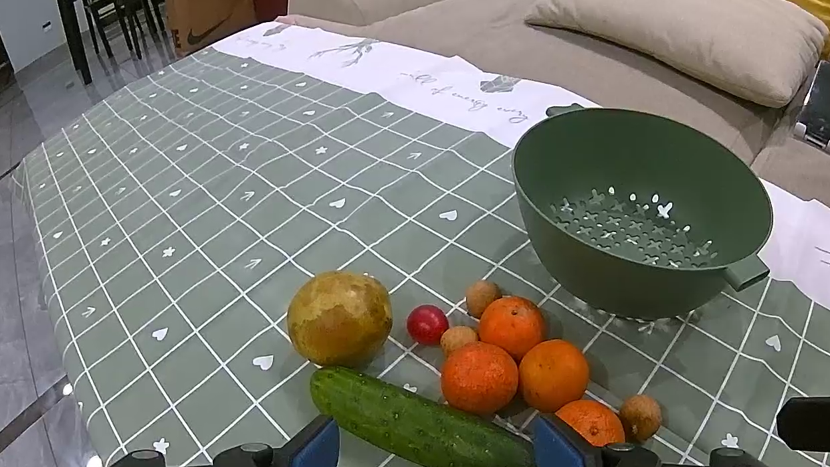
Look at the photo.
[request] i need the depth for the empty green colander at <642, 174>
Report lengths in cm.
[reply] The empty green colander at <642, 174> appears at a camera distance of 40.6 centimeters.
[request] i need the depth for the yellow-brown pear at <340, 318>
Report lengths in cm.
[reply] The yellow-brown pear at <340, 318> appears at a camera distance of 29.3 centimeters.
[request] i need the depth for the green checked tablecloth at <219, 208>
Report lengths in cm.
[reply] The green checked tablecloth at <219, 208> appears at a camera distance of 46.4 centimeters.
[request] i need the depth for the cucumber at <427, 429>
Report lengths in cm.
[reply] The cucumber at <427, 429> appears at a camera distance of 26.1 centimeters.
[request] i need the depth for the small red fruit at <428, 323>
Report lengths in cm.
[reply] The small red fruit at <428, 323> appears at a camera distance of 32.5 centimeters.
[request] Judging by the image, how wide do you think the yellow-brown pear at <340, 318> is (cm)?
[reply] Measured across, the yellow-brown pear at <340, 318> comes to 6.7 centimeters.
